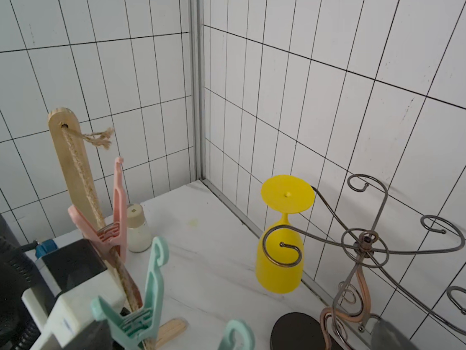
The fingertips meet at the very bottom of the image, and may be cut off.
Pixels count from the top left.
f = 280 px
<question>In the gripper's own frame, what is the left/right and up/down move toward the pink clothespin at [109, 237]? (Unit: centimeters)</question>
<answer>It's 9.1 cm left and 3.4 cm down in the gripper's frame.</answer>
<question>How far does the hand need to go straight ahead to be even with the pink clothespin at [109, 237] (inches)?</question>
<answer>Close to 3.6 in.</answer>
